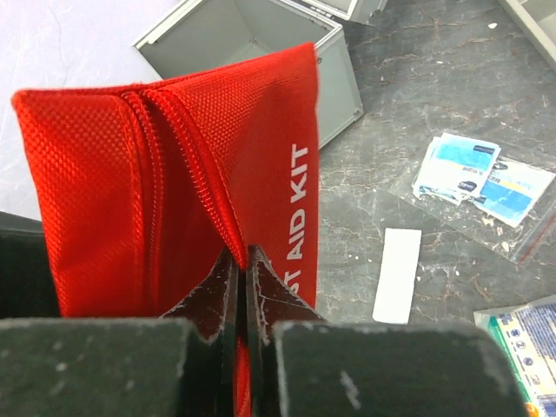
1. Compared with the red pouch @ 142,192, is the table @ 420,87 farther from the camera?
yes
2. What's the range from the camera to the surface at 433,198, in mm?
354 mm
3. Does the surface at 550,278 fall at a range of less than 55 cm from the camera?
yes
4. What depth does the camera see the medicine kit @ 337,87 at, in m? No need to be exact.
0.38 m
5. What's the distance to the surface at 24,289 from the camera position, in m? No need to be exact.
0.13 m
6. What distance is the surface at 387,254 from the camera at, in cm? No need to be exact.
36 cm
